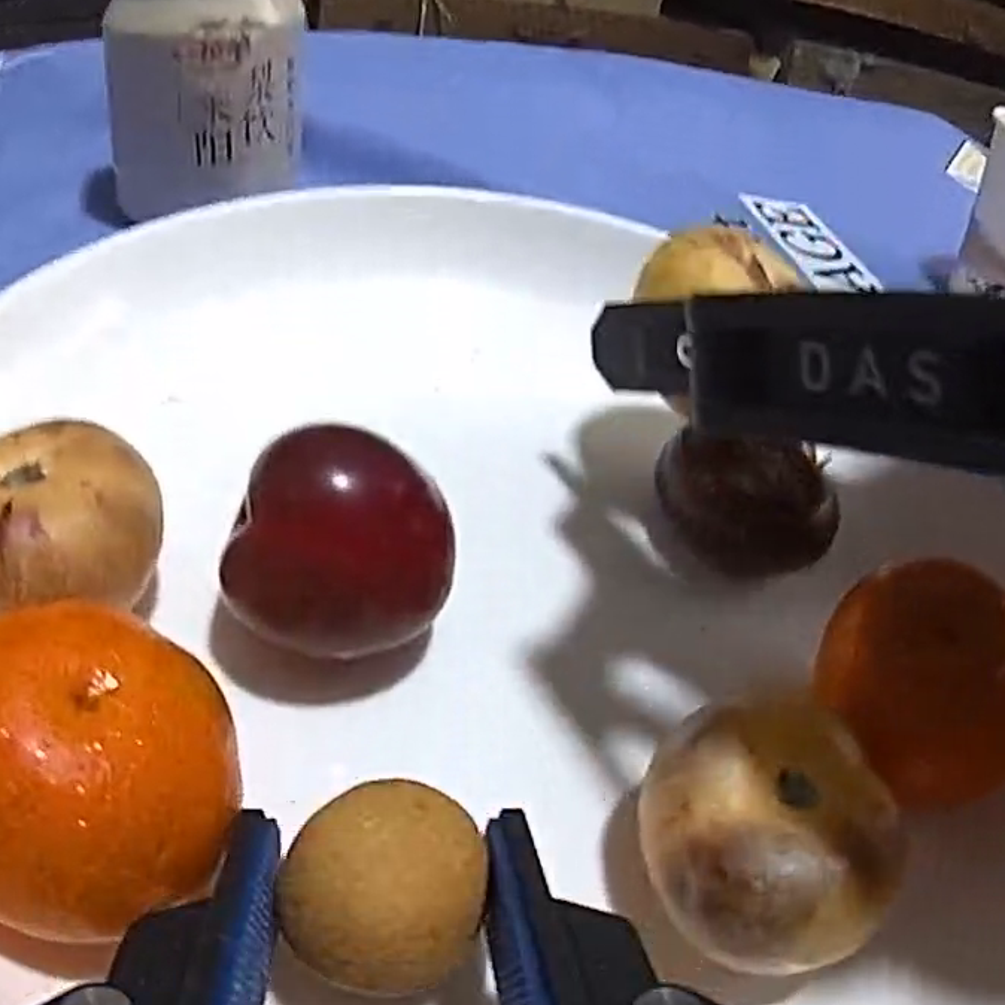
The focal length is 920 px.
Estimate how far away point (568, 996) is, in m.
0.083
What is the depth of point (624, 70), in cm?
42.8
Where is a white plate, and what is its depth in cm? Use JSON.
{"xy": [410, 315], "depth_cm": 23.5}
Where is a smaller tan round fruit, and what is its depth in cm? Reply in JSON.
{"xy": [377, 893], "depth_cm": 10.7}
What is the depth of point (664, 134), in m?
0.375
